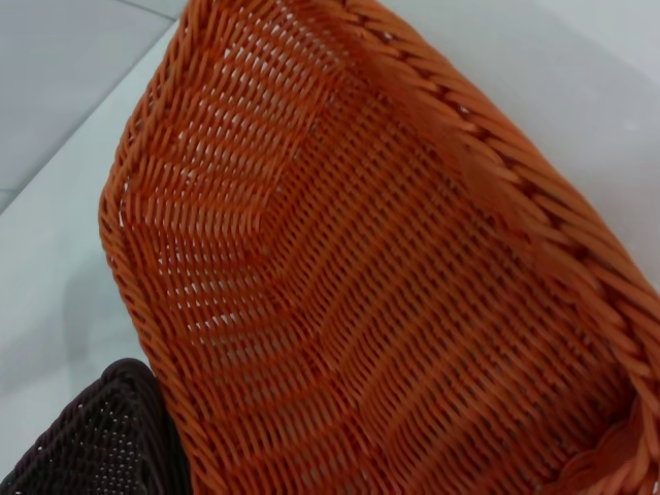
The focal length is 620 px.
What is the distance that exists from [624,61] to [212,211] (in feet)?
0.855

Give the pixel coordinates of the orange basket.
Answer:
(340, 268)

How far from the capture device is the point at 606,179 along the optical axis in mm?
270

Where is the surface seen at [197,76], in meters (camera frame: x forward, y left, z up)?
(0.362, 0.081, 0.099)

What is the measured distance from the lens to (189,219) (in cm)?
41.2

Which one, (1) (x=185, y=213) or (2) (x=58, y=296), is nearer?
(1) (x=185, y=213)

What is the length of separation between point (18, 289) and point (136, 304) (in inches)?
15.85

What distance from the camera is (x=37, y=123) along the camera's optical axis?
2.092ft

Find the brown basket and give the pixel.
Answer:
[94,444]

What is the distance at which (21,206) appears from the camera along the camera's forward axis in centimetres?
70.1

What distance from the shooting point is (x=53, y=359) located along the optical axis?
0.597 m

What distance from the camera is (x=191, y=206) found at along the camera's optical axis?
412mm

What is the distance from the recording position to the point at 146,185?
0.393 meters

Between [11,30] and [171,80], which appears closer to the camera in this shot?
[171,80]

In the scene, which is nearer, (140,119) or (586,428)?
(586,428)

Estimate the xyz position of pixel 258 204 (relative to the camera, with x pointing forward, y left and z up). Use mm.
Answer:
(428, 54, 30)

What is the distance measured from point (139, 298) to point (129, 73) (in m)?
0.323

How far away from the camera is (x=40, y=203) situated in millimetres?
667

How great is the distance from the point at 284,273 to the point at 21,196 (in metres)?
0.434
